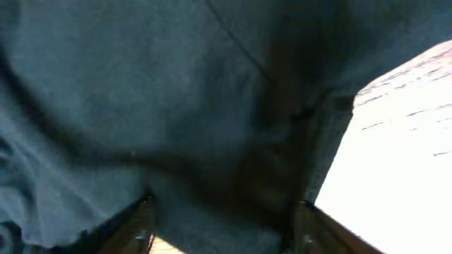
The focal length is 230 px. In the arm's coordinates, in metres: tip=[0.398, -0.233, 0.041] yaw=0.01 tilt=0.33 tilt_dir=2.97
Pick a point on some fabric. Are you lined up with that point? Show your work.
Fabric: at (176, 97)
Going straight down, the gripper lands at: (243, 170)
Error right in the picture ≈ -0.039 m
Error up in the picture ≈ 0.035 m
Picture right, in the arm's axes = (cos(yaw), sin(yaw)) = (cos(0.01), sin(0.01)) = (1.000, 0.010)
Picture up, in the arm's axes = (-sin(yaw), cos(yaw)) = (-0.010, 1.000)
Move = error right × picture right + error up × picture up = -0.039 × (1.000, 0.010) + 0.035 × (-0.010, 1.000) = (-0.039, 0.035) m
Target = tip + move = (0.398, -0.233) + (-0.039, 0.035) = (0.359, -0.198) m
Length of the move = √((-0.039)² + 0.035²) = 0.052 m
Lined up (within 0.02 m)? 0.052 ≥ 0.02, so no
